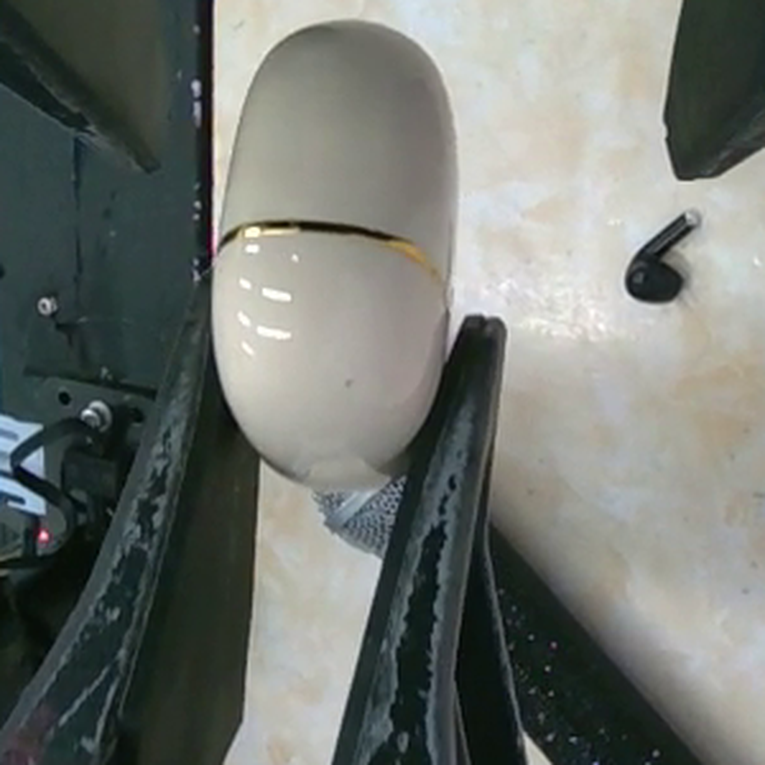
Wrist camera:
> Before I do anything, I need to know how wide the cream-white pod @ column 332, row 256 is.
2.2 cm
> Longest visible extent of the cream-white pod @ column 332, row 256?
4.8 cm
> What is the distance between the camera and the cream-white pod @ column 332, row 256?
9.7 cm
